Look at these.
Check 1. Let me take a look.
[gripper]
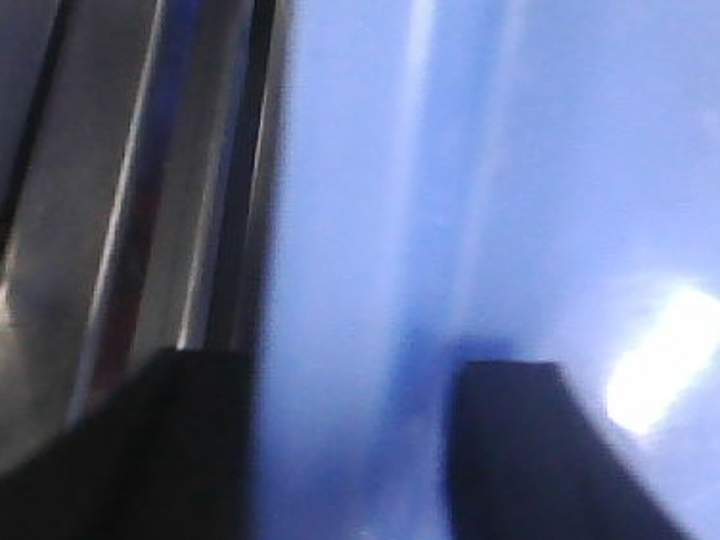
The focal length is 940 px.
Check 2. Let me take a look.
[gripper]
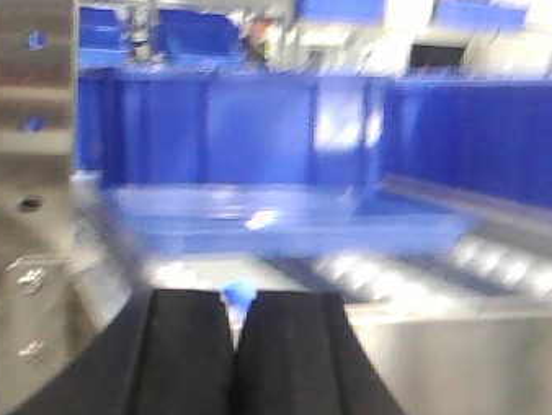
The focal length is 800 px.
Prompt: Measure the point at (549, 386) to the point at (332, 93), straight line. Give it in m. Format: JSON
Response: {"value_m": 0.523}

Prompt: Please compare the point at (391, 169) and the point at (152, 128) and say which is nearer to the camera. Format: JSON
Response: {"value": "point at (152, 128)"}

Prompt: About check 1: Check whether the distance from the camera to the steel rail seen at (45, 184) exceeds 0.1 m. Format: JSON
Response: {"value": true}

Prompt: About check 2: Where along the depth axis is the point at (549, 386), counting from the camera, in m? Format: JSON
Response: {"value_m": 0.490}

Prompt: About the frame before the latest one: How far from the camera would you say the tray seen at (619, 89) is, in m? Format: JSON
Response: {"value_m": 0.140}

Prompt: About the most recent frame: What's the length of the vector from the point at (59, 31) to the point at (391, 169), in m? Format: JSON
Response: {"value_m": 0.685}

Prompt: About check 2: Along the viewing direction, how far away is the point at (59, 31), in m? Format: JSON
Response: {"value_m": 0.444}

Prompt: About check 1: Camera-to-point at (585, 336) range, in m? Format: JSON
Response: {"value_m": 0.142}

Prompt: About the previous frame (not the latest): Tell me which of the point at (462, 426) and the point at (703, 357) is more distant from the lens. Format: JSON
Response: {"value": "point at (703, 357)"}

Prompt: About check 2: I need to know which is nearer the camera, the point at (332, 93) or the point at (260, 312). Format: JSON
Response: {"value": "point at (260, 312)"}

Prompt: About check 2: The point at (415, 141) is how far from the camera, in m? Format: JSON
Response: {"value_m": 1.085}

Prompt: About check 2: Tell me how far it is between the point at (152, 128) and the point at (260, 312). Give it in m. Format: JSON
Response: {"value_m": 0.793}

